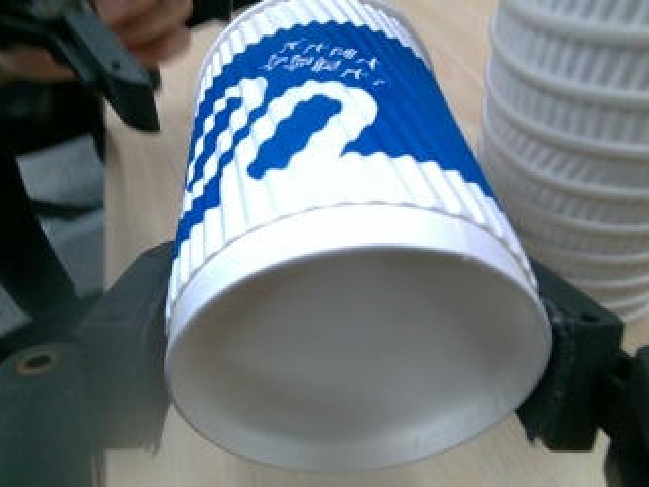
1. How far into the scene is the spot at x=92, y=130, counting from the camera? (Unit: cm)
The camera is 134.2 cm from the spot at x=92, y=130.
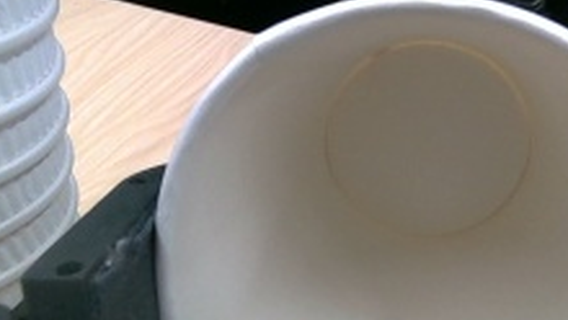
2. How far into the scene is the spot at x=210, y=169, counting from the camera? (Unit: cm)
The camera is 8.6 cm from the spot at x=210, y=169.
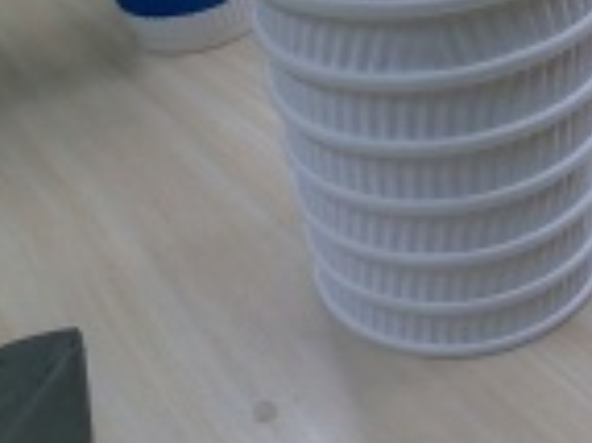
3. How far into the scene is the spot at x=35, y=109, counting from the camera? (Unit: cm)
The camera is 35.5 cm from the spot at x=35, y=109.
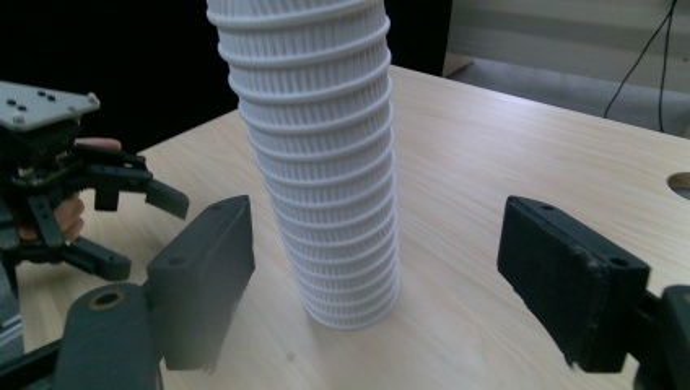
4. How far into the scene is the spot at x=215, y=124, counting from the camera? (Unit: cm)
The camera is 54.3 cm from the spot at x=215, y=124.
